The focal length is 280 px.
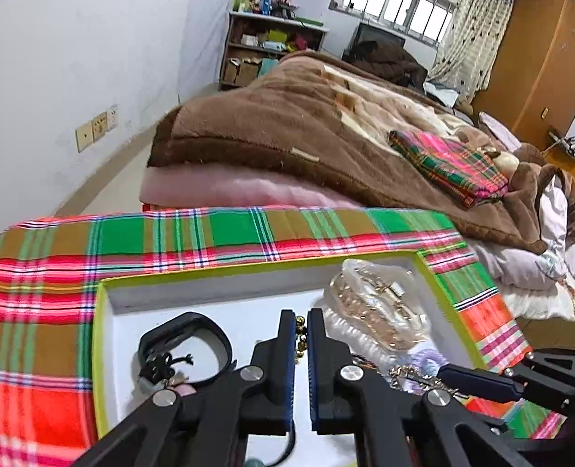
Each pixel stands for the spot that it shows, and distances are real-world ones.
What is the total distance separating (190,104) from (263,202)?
0.695ft

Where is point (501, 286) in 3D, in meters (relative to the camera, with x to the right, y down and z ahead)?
(0.457, 0.110, 0.471)

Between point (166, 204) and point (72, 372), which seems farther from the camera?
point (166, 204)

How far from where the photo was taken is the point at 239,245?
25.7 cm

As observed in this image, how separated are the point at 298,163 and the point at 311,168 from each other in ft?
0.063

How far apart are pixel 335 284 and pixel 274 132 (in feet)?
0.839

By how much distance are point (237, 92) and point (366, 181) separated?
286 mm

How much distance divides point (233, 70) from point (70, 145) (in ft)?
5.045

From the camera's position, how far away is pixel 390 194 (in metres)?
0.445

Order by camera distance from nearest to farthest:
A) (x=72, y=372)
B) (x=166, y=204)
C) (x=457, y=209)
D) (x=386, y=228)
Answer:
(x=72, y=372), (x=386, y=228), (x=166, y=204), (x=457, y=209)

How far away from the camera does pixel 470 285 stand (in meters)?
0.290

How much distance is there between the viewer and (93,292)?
0.185 metres

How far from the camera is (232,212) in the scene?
28.5 cm

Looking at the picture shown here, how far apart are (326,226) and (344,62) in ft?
4.993

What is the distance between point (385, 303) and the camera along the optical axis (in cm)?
20.2

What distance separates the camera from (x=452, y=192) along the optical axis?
0.551 m

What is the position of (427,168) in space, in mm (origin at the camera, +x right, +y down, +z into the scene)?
(327, -155, 593)

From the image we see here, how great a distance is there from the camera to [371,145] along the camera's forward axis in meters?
0.564

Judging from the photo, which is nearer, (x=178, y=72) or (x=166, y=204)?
(x=166, y=204)

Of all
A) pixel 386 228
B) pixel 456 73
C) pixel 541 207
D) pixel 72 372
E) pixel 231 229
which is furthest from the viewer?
pixel 456 73

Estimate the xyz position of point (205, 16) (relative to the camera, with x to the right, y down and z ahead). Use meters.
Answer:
(-0.507, -1.306, 1.280)

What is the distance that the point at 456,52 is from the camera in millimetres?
1732
